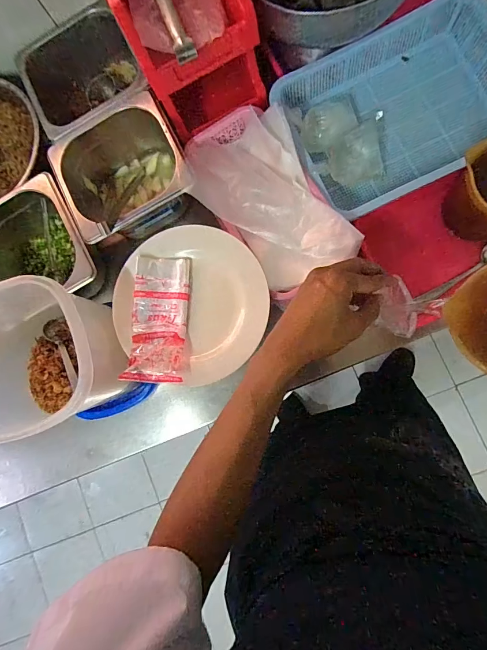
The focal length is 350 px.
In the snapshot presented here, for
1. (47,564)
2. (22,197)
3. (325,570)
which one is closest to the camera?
(325,570)

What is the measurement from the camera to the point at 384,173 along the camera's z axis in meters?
0.51

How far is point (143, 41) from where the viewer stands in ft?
1.24

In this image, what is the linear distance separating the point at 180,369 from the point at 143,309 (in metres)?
0.09

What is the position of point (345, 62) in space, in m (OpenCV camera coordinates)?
(0.146, -0.378, 0.506)

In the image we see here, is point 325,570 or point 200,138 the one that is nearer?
point 325,570

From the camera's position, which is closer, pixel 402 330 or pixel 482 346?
pixel 482 346

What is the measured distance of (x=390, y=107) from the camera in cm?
51.4

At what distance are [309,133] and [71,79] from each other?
378mm

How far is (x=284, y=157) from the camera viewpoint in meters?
0.46

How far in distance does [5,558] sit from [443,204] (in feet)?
6.70

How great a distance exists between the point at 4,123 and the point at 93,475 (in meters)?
1.32

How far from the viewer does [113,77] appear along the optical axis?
0.58 m

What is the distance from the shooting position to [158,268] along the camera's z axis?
447 mm

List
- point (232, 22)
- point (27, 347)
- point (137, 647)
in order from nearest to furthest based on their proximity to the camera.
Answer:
point (137, 647), point (232, 22), point (27, 347)

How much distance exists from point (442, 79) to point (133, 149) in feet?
1.52

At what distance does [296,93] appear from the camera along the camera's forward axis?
1.680ft

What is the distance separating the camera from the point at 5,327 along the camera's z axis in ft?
1.53

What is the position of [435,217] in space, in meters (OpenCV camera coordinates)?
(0.274, -0.152, 0.501)

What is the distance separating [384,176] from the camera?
1.673 feet

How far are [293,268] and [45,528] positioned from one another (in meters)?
1.64

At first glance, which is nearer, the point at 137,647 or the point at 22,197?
the point at 137,647

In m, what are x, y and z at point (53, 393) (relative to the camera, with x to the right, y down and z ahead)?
(-0.256, 0.093, 0.475)
